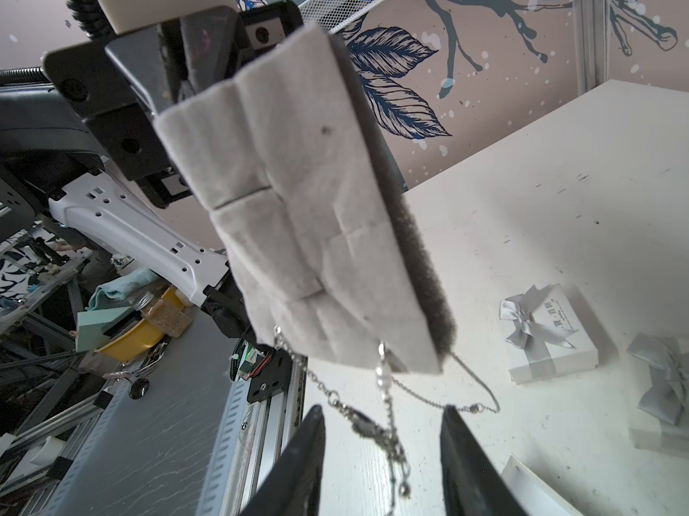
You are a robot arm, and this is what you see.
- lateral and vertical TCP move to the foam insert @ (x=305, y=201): 1.6 centimetres left / 7.0 centimetres up
